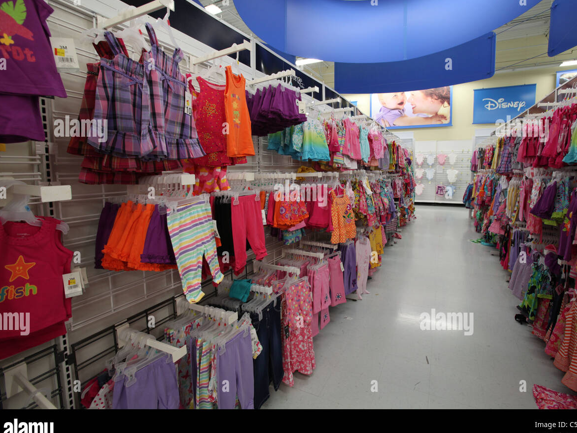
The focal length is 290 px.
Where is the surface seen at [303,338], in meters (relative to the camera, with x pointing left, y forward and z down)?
(-0.14, 2.75, 1.14)

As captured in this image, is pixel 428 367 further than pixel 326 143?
No

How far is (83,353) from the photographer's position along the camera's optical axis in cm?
180

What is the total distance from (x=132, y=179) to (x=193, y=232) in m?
0.57

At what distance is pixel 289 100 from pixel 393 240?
615 centimetres

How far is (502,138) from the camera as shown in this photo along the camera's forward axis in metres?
5.90

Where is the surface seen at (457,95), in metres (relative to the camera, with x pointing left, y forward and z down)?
(-8.00, 13.53, -5.68)

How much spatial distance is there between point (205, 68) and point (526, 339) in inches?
174

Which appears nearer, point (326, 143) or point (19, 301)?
point (19, 301)

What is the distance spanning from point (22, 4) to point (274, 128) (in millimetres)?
1927

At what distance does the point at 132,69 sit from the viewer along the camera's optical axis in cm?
150

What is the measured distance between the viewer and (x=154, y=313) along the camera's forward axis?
2.21 m

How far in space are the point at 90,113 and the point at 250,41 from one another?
2.21 meters

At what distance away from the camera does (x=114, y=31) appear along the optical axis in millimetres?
1701

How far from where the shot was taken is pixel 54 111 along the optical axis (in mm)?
1601

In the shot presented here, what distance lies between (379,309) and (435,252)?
339 centimetres

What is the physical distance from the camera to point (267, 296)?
251 centimetres

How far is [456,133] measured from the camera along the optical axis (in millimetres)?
13735

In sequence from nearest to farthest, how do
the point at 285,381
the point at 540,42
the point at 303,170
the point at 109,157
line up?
the point at 109,157 → the point at 285,381 → the point at 303,170 → the point at 540,42

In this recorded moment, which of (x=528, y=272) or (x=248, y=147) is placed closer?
(x=248, y=147)

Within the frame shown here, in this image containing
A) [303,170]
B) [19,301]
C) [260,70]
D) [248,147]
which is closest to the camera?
[19,301]

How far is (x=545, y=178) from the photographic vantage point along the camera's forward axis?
3.53 m
